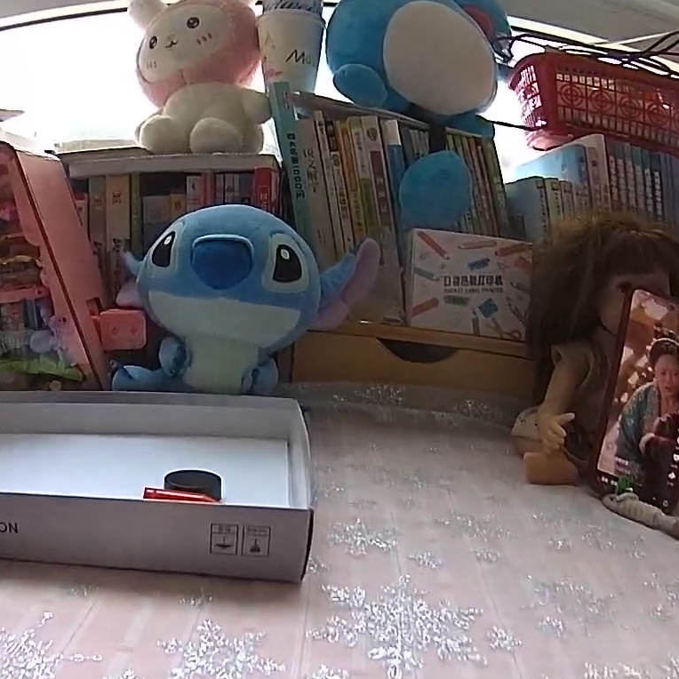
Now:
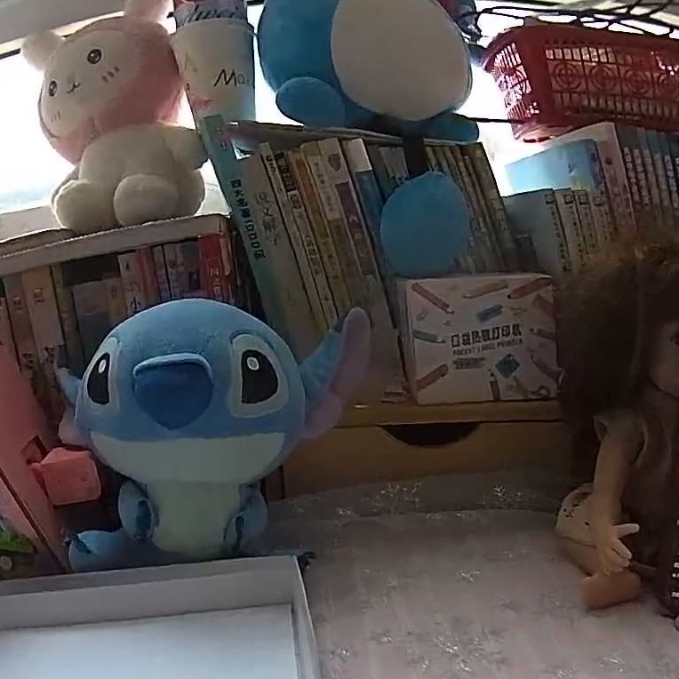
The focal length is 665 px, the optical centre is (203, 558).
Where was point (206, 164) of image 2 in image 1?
[269, 121]
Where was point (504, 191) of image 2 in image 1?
[506, 179]
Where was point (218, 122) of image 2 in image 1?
[284, 87]
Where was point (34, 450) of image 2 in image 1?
[94, 306]
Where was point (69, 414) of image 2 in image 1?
[129, 283]
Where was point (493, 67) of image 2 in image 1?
[517, 85]
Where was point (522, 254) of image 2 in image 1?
[514, 230]
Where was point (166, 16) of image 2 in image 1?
[255, 2]
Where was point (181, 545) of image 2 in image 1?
[207, 383]
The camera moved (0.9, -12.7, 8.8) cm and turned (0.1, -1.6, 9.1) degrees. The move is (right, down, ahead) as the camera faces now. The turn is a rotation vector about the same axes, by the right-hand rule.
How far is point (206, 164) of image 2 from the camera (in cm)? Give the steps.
Match in image 1: (269, 121)
Lens distortion: too large to triangulate
Estimated depth ≈ 50.9 cm
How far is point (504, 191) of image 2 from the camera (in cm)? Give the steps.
Match in image 1: (506, 179)
Lens distortion: too large to triangulate
Estimated depth ≈ 46.2 cm
